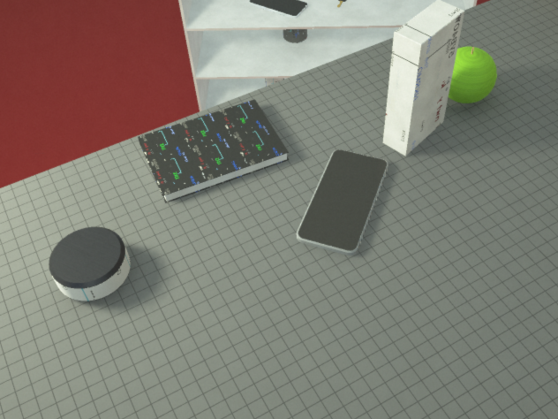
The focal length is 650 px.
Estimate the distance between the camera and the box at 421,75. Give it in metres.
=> Looking through the camera, the box at 421,75 is about 0.770 metres away.
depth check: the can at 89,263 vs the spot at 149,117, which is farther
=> Comparing the spot at 149,117 and the can at 89,263, the more distant object is the spot at 149,117.
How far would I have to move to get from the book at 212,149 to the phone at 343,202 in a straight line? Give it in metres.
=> The distance of the book at 212,149 from the phone at 343,202 is about 0.191 metres.
